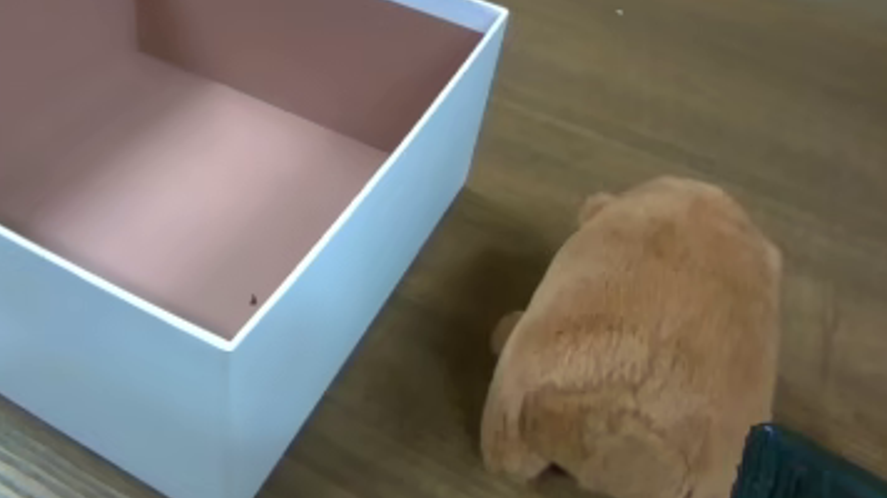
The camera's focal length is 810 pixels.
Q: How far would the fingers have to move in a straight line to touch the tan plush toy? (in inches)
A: 5.9 in.
